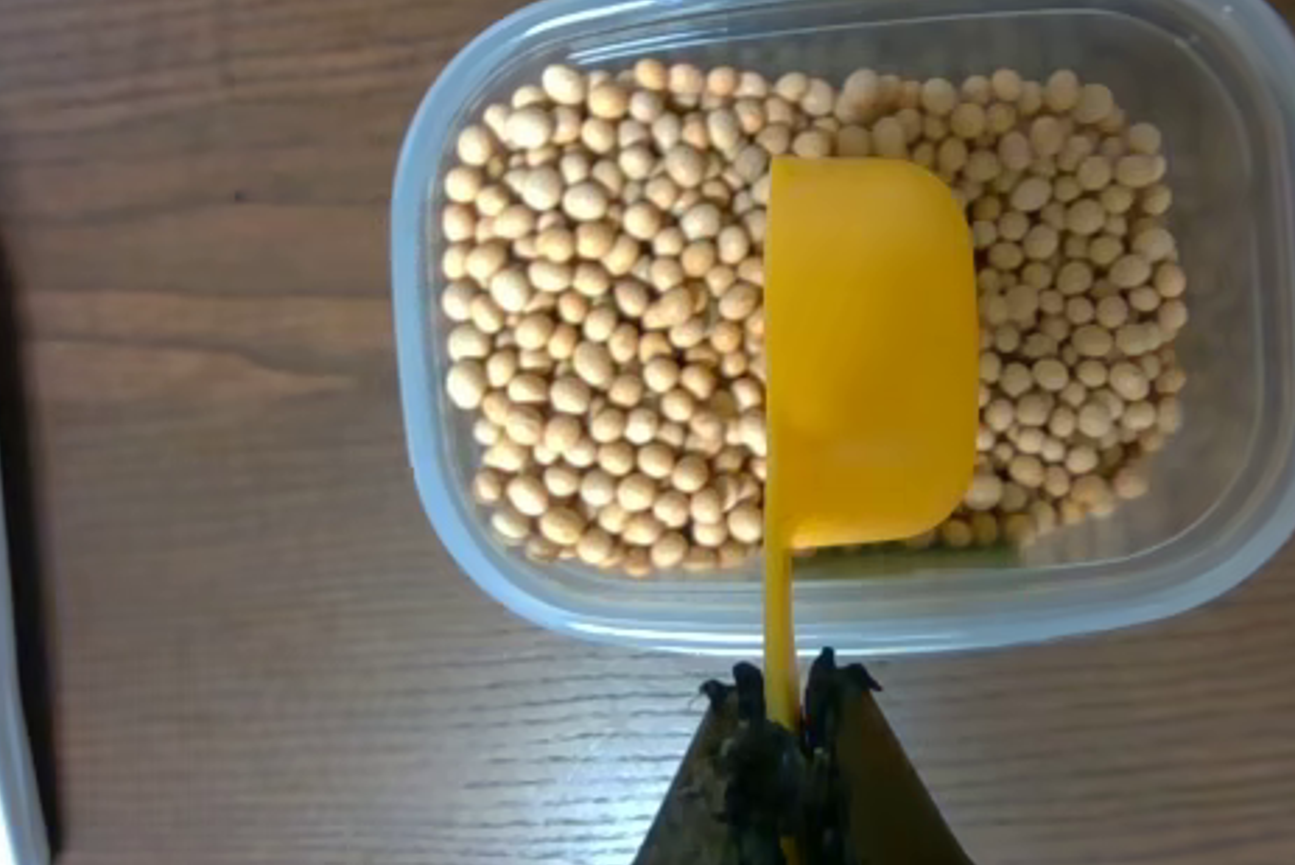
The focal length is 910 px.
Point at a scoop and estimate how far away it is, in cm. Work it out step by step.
Location: (868, 236)
Endpoints: (767, 443), (974, 443)
Span in the image = 974 - 767 = 207 px
Actual span ≈ 3.1 cm
Distance = focal length * actual span / span in the image = 910 * 3.1 / 207 = 13.6 cm
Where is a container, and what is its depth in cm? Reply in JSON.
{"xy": [1117, 9], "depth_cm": 15.3}
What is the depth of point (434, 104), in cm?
16.0
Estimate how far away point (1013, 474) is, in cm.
17.8
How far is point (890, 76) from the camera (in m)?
0.175
